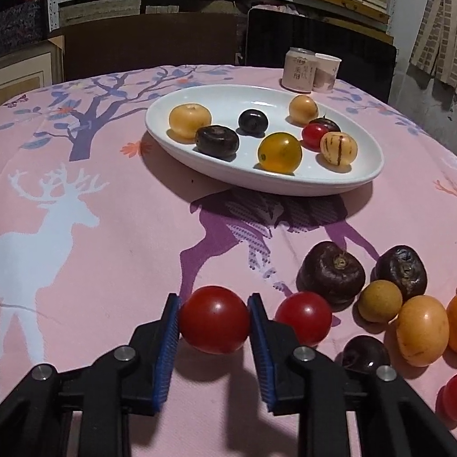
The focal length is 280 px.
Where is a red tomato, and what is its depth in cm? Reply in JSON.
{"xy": [215, 319], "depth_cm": 10.5}
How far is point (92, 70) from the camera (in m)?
1.024
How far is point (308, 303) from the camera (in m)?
0.129
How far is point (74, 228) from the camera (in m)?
0.189
